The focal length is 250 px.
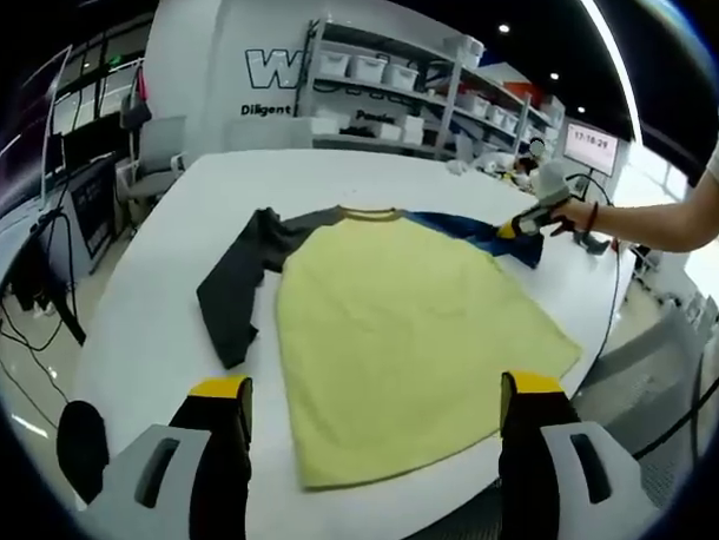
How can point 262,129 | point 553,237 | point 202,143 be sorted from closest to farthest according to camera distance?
1. point 553,237
2. point 262,129
3. point 202,143

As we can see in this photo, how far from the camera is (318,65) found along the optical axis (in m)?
1.58

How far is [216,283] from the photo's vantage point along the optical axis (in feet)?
0.79

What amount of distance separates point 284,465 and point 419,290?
24.9cm

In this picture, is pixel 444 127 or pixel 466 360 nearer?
pixel 466 360

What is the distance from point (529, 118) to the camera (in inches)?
116.79

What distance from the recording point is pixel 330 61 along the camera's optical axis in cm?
158.6

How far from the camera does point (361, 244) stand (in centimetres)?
37.8

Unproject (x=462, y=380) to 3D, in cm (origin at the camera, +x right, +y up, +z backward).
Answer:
(9.8, -10.6, -20.8)

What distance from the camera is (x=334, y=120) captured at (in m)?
1.93

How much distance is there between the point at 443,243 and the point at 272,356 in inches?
13.33

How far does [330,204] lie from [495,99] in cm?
393.4

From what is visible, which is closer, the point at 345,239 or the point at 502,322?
the point at 502,322

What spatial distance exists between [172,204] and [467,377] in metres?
0.62

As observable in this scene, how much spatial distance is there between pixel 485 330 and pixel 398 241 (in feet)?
0.67

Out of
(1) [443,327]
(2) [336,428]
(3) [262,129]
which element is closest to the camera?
(2) [336,428]

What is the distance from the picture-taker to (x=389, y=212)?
19.50 inches

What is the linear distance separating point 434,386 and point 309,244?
0.818 feet

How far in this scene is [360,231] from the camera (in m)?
0.41

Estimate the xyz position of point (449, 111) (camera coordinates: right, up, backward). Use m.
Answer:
(0.962, 1.706, -2.175)

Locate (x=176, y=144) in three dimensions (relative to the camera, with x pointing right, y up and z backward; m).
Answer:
(-1.509, 1.012, -1.440)

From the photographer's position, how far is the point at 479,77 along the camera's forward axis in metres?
2.04
